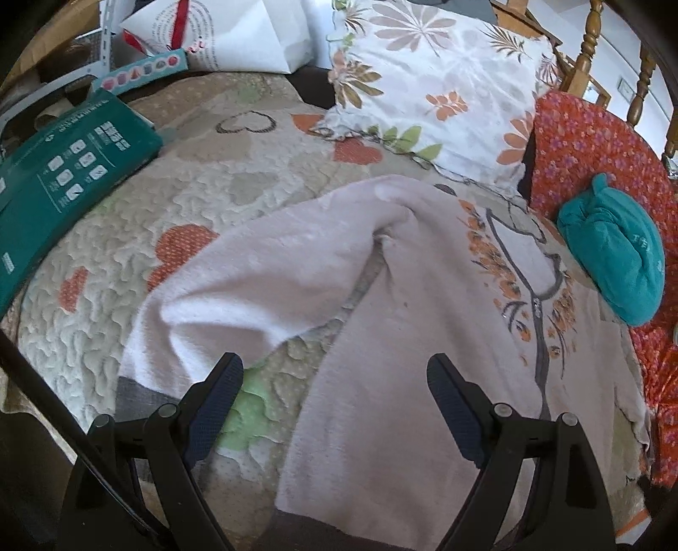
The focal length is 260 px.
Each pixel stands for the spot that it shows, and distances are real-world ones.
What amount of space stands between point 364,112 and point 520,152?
310 mm

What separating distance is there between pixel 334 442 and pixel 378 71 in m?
0.546

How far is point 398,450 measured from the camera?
0.151 m

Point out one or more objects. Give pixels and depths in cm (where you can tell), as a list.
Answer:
- wooden headboard [589, 46]
- quilted bedspread [140, 221]: 21.0 cm
- floral pillow [432, 85]: 34.2 cm
- green box [63, 169]
- orange floral cushion [593, 140]
- folded teal garment [614, 250]

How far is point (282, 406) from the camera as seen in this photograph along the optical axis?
6.09 inches

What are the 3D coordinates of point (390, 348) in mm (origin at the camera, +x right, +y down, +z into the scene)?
(44, 51, 201)

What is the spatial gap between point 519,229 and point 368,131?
322 mm

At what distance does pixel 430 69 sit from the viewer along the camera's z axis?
0.327 metres

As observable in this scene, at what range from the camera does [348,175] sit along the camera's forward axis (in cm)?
34.3

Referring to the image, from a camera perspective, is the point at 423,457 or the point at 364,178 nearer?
the point at 423,457

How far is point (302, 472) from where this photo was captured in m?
0.132

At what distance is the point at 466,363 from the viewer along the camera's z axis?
0.667ft

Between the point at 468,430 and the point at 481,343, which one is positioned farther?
the point at 481,343

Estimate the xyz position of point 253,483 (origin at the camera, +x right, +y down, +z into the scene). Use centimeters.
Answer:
(-5.2, 12.6, 12.3)

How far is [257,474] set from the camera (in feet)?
0.417

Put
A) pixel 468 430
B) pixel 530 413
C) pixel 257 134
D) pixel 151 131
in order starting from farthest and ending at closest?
1. pixel 257 134
2. pixel 151 131
3. pixel 530 413
4. pixel 468 430

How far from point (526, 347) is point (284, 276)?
25.9cm

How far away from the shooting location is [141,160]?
24.3 cm
